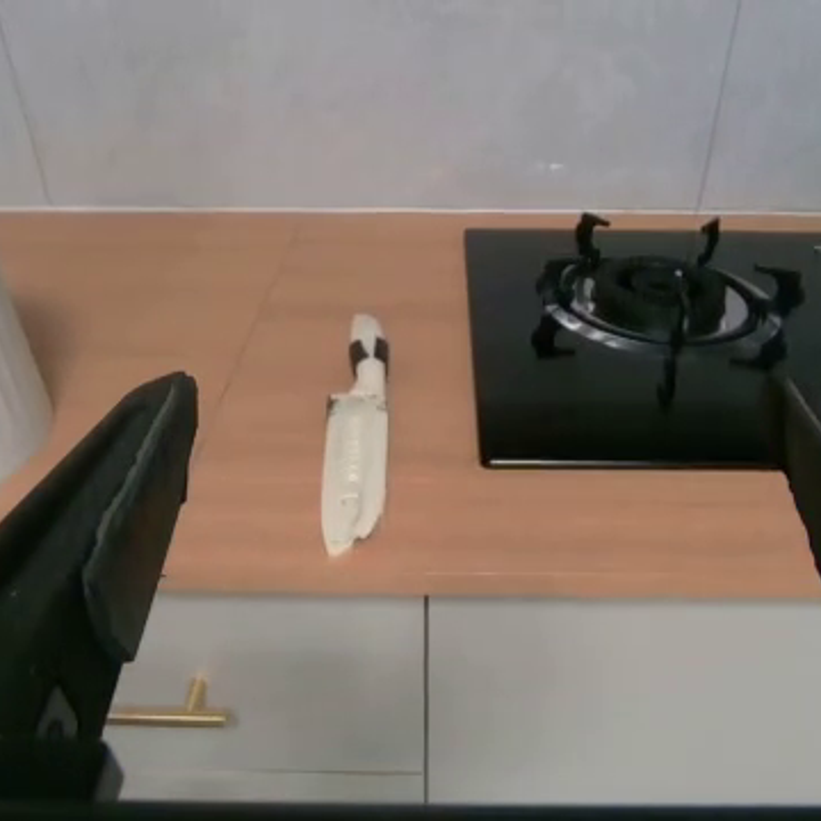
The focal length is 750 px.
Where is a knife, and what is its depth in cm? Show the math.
Position in the image: (356, 429)
Opposite edges: (327, 434), (386, 437)
Span in the image = sqrt((386 - 327)^2 + (437 - 434)^2) = 59 px
Actual span: about 4.1 cm
Distance = focal length * actual span / span in the image = 750 * 4.1 / 59 = 52.1 cm
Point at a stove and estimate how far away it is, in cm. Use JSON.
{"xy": [637, 322], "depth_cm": 66.3}
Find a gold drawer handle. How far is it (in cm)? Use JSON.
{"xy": [135, 717], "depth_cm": 51.7}
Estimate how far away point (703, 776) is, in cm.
64.0
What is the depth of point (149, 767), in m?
0.592
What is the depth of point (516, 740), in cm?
59.2
